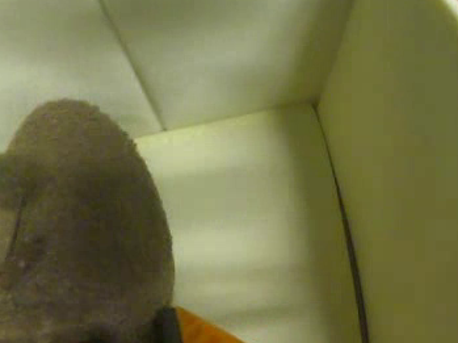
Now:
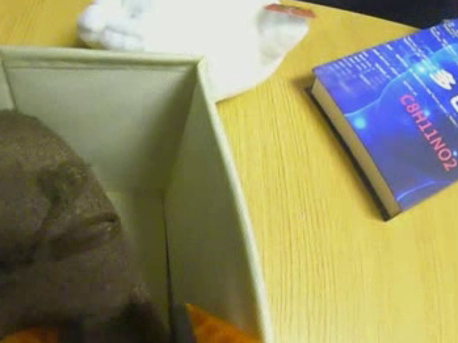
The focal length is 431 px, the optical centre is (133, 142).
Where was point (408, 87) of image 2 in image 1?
out of view
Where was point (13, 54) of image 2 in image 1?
out of view
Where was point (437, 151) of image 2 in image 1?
out of view
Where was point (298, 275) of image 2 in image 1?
out of view
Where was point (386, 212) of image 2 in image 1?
out of view
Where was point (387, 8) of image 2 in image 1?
out of view
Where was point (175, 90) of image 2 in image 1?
out of view
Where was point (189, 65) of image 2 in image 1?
out of view
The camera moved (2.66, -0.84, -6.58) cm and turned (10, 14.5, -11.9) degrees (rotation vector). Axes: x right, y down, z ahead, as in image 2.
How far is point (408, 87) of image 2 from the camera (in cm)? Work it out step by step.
In image 1: out of view, so can't triangulate
Depth by eye ≈ 35.6 cm
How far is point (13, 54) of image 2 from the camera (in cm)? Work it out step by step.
In image 1: out of view, so can't triangulate
Depth by eye ≈ 18.4 cm
